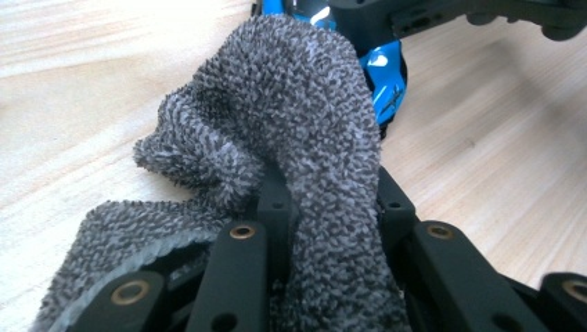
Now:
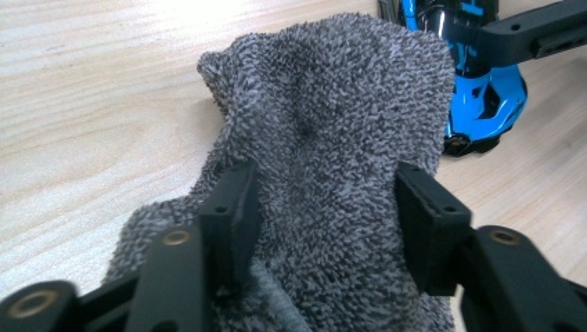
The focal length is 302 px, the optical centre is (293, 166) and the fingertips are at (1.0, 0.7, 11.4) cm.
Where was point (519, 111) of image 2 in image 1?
[399, 100]
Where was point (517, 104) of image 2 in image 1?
[394, 92]
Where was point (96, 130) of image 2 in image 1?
out of view
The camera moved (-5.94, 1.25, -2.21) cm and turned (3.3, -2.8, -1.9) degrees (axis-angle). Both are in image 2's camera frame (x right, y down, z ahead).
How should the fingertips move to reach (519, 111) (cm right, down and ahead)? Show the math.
Same point in image 1: (399, 100)
Lens distortion: small
Without the rotation = (399, 100) rotated by (-3.3, 2.8, 1.9) degrees = (417, 121)
Disparity in x = 417 - 519 = -102 px
Pixels from centre = 417 - 293 = 124 px
Depth = (focal length · move right - pixels from centre · move ahead) / disparity = (302 · (-5.94) - 124 · (-2.21)) / (-102) = (-1793.88 - (-274.04)) / (-102) = -1519.84 / (-102) = 14.9 cm
Right of the camera ≈ 11.3 cm
Down from the camera ≈ -2.8 cm
From the fingertips = (right, down, depth) - fingertips = (11.3, -2.8, 14.9) - (1.0, 0.7, 11.4) = (10.3, -3.5, 3.5) cm
Would closing now pinch that exact spot? no
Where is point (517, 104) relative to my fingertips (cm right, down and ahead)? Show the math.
Same point in image 1: (394, 92)
Lens distortion: small
Without the rotation = (394, 92) rotated by (-3.3, 2.8, 1.9) degrees = (411, 113)
Disparity in x = 411 - 517 = -106 px
Pixels from centre = 411 - 293 = 118 px
Depth = (focal length · move right - pixels from centre · move ahead) / disparity = (302 · (-5.94) - 118 · (-2.21)) / (-106) = (-1793.88 - (-260.78)) / (-106) = -1533.1 / (-106) = 14.5 cm
Right of the camera = (x - centre x) · depth / focal length = (517 - 293) · 14.5 / 302 = 10.8 cm
Down from the camera = (y - centre y) · depth / focal length = (104 - 166) · 14.5 / 302 = -3.0 cm
From the fingertips = (right, down, depth) - fingertips = (10.8, -3.0, 14.5) - (1.0, 0.7, 11.4) = (9.8, -3.7, 3.1) cm
Would closing now pinch that exact spot? no
